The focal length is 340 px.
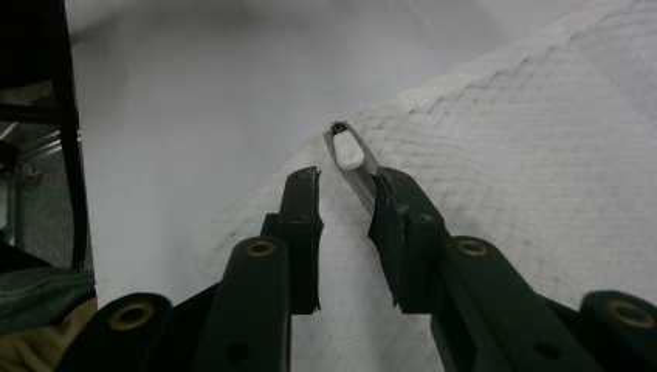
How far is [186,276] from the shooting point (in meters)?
0.145

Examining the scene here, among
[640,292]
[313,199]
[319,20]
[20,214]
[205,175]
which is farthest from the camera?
[20,214]

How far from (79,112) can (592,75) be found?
0.265m

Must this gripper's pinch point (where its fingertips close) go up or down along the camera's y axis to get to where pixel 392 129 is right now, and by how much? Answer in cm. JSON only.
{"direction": "up", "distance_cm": 3.1}

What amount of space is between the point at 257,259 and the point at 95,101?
7.48 inches

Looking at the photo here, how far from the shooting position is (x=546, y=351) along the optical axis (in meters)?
0.047

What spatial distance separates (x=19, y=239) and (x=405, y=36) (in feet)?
4.005

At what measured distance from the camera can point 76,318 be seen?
9.75 inches

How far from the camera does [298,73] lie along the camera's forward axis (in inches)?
6.91

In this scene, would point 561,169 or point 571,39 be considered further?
point 571,39

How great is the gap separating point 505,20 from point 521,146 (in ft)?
0.233

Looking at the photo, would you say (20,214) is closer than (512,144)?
No

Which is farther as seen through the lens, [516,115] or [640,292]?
[516,115]

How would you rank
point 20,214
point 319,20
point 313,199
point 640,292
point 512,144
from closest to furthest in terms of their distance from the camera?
1. point 313,199
2. point 640,292
3. point 512,144
4. point 319,20
5. point 20,214

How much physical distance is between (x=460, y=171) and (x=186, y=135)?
13.5 centimetres

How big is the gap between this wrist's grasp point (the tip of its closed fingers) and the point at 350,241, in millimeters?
28

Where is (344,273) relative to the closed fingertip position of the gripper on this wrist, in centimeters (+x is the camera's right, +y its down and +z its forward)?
(-0.2, 2.8, 1.9)

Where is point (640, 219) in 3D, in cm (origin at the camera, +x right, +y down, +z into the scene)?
(11.1, 1.2, 11.8)

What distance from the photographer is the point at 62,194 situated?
3.237 ft

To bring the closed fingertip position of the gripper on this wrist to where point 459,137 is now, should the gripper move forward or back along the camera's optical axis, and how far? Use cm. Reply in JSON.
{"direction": "forward", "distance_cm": 3.1}

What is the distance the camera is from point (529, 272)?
0.115 meters

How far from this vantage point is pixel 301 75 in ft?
0.573

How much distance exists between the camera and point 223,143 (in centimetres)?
16.8

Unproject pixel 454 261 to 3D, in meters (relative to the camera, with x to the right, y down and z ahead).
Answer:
(0.025, 0.015, 0.066)

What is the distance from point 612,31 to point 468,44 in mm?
59

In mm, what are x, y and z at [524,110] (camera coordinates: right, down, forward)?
(84, -32, 142)

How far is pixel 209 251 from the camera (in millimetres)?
148
